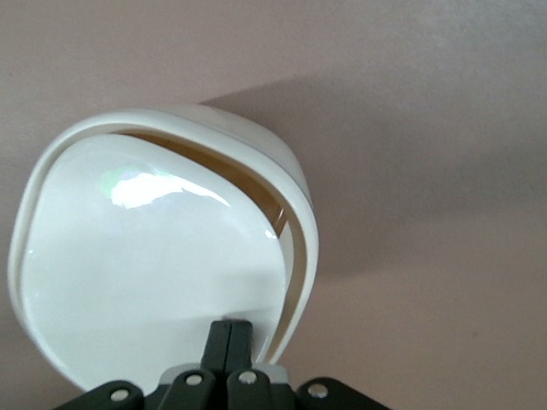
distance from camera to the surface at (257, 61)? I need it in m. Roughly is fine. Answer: 0.28m or so.
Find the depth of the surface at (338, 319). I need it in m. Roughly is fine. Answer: About 0.33m from the camera.
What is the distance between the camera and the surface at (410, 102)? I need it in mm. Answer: I'd say 278mm.
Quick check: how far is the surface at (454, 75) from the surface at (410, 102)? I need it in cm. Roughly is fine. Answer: That's roughly 3cm.
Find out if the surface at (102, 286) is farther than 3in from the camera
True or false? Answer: True
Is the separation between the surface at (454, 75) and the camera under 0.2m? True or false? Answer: False
